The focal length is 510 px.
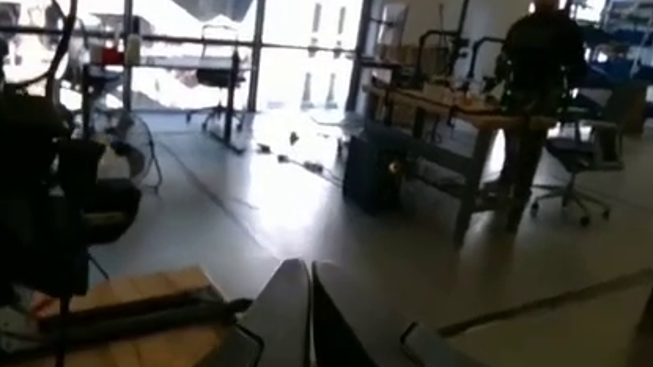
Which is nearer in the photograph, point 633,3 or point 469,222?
point 469,222

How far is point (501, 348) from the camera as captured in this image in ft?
7.914

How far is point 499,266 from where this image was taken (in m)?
3.238

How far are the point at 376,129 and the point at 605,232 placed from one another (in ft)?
6.129

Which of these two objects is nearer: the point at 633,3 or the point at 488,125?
the point at 488,125

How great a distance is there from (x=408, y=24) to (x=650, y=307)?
3.171 m

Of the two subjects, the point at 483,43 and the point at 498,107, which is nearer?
the point at 498,107

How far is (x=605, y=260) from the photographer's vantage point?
353.7 cm

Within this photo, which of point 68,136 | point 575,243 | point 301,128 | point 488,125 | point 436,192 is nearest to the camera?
point 68,136

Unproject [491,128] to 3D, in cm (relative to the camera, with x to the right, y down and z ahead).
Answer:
(101.6, -34.0, 332.8)

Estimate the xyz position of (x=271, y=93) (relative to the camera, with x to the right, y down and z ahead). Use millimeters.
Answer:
(-615, -980, 5622)

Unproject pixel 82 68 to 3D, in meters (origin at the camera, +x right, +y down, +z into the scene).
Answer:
(-1.871, -0.884, 3.773)

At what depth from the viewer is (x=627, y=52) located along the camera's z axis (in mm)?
5492

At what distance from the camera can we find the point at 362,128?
403.4cm

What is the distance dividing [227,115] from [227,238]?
7.397 feet

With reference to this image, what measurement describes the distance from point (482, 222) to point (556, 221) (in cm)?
66.9

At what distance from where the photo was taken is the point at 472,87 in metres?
3.876

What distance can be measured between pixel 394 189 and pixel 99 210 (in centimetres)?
347.8

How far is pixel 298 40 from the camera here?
218.70 inches

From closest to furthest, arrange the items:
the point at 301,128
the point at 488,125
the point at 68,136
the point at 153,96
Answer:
the point at 68,136
the point at 488,125
the point at 153,96
the point at 301,128

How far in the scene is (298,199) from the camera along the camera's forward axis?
382.0 cm

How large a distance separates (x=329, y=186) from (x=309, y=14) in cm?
226.9

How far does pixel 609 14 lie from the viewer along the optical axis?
547.0cm
